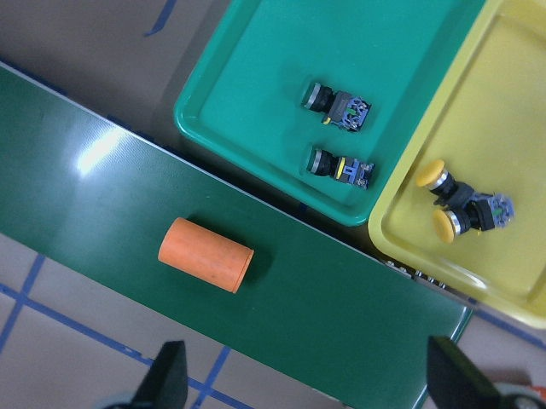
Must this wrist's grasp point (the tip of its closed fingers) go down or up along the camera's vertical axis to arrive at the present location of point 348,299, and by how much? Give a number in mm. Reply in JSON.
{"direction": "down", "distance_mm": 40}

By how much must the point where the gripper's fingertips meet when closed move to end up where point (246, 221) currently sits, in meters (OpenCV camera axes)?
(-0.040, -0.040, 0.240)

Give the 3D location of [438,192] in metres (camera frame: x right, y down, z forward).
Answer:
(0.183, -0.013, 0.442)

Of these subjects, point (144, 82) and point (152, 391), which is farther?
point (144, 82)

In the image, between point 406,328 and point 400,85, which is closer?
point 406,328

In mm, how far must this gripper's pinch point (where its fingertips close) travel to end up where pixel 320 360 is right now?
274

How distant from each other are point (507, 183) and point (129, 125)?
44.8 centimetres

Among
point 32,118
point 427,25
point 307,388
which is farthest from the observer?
point 307,388

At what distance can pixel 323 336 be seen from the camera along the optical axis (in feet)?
1.34

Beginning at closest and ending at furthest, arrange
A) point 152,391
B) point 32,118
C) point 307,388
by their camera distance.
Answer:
point 152,391 → point 32,118 → point 307,388

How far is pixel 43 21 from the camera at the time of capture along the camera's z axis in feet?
1.47

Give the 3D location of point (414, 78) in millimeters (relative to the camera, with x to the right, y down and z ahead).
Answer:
(161, -145, 457)

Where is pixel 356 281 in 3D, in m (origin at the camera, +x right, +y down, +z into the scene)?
(0.083, 0.079, 0.405)

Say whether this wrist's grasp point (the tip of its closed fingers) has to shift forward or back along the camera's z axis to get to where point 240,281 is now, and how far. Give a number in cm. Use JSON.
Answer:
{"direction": "forward", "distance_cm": 21.9}

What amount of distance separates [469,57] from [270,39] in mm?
220

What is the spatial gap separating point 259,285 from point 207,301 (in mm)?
56

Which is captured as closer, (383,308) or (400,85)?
(383,308)

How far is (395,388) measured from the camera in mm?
415

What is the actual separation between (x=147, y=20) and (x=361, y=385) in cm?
46.3

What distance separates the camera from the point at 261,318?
1.337 ft

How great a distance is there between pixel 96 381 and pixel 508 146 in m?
0.57

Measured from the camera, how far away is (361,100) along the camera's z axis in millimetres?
432

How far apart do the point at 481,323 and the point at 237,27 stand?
0.45m

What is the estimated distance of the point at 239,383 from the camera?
1.589 ft

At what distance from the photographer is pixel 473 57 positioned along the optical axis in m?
0.46

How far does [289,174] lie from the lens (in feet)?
1.52

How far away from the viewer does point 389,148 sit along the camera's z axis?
0.46 metres
